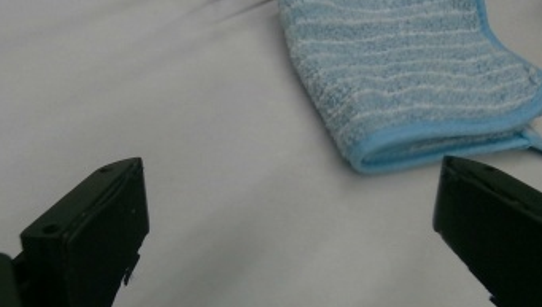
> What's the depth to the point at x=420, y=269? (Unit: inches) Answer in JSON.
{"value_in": 6.4}
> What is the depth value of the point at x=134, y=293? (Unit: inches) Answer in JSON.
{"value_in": 5.4}
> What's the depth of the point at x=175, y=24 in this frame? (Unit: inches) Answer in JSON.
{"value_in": 9.1}
